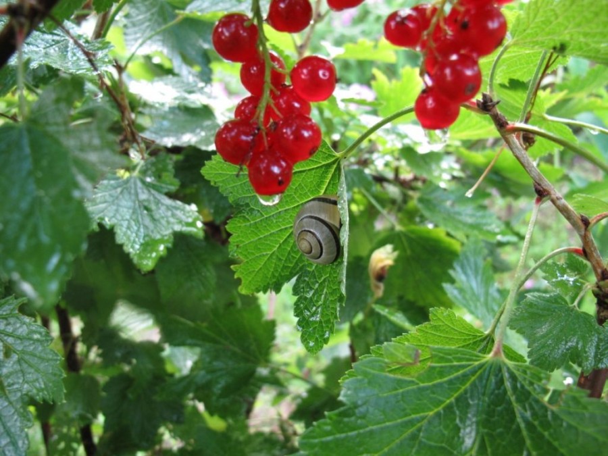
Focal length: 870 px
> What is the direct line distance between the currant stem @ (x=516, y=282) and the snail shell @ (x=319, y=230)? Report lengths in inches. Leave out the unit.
2
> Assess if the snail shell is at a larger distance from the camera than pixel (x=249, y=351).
No.
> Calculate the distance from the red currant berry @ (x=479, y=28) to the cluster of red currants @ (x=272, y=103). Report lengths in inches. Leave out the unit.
2
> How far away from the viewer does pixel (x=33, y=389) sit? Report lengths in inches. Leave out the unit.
8
